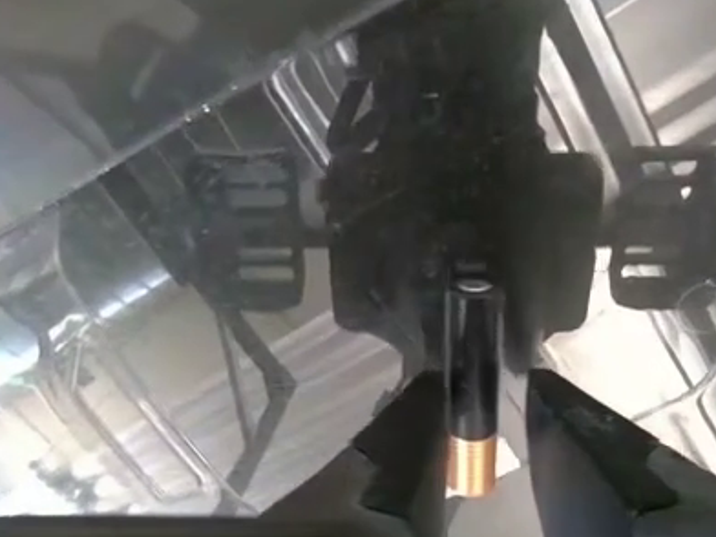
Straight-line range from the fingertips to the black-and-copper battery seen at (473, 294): 2.2 cm.
